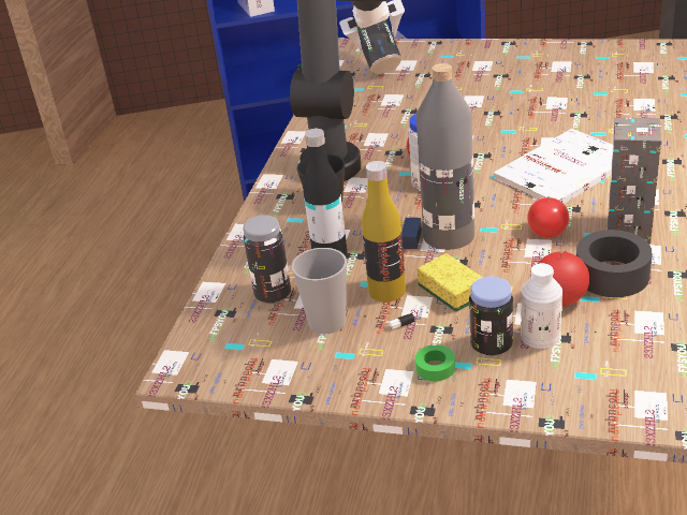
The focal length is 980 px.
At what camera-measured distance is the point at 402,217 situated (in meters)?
1.74

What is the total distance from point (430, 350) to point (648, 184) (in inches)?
17.70

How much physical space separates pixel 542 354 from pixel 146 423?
1480 millimetres

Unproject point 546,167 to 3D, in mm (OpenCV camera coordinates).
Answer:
(373, -164, 1801)

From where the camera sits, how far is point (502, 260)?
1.61 m

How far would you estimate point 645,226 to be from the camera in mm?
1587

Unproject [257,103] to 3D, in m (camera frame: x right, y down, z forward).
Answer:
(-0.225, -0.402, 2.558)

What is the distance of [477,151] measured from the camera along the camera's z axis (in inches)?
74.81

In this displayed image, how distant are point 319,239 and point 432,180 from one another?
21.1 centimetres

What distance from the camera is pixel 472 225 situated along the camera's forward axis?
5.402ft

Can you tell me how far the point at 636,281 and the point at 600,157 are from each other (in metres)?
0.39

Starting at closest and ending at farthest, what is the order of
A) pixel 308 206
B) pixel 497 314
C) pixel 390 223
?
1. pixel 497 314
2. pixel 390 223
3. pixel 308 206

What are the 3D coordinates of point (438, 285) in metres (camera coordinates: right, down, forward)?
(0.147, 0.044, 1.521)

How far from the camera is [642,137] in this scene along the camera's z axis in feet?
4.94

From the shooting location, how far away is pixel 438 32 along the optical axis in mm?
2803

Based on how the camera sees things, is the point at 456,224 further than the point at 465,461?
No

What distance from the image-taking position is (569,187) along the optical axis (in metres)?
1.74

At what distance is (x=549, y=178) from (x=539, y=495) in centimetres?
87.5

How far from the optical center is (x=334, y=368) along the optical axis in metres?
1.43

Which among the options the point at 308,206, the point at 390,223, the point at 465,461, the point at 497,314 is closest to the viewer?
the point at 497,314

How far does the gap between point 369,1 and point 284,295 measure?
0.67 metres

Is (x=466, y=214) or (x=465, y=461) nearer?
(x=466, y=214)

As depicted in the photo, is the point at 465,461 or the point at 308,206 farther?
the point at 465,461
